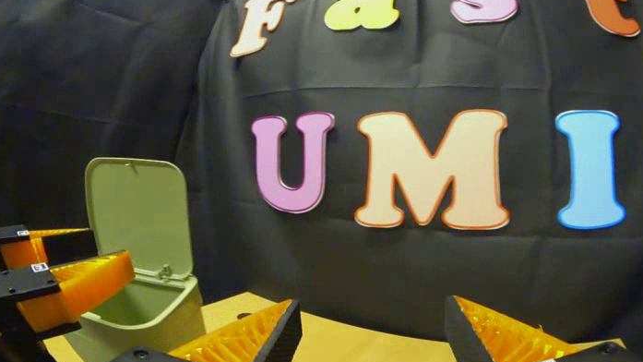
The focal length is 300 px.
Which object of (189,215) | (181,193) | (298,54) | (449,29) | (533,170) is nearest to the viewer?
(181,193)

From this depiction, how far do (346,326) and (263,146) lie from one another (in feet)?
2.080

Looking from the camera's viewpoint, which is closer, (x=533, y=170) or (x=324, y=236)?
(x=533, y=170)

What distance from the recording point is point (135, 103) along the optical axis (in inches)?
36.15

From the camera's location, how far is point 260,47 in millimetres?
944

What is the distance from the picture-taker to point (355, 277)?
0.735 m

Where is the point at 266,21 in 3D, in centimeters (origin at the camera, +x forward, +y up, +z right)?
(94.0, 63.9, -22.0)

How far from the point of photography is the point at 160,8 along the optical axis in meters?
0.881

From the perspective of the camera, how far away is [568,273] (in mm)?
459

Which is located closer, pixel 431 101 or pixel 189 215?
pixel 431 101

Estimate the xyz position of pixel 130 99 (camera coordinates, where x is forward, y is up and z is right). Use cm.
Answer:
(89.8, 33.0, -70.0)

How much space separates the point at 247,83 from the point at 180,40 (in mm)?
424

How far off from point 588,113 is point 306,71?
737 mm

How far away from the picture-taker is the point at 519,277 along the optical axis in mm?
519

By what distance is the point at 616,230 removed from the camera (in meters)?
0.403

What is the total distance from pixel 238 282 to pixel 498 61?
42.56 inches

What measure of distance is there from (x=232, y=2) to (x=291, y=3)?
0.386 meters

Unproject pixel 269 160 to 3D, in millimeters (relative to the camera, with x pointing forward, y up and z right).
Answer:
(875, 70, -151)

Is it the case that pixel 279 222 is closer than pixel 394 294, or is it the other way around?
pixel 394 294

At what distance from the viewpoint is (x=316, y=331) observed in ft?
2.390

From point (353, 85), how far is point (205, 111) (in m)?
0.629

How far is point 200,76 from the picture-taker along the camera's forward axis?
111.3 cm

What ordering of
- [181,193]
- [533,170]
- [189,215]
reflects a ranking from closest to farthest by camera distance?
[181,193] < [533,170] < [189,215]
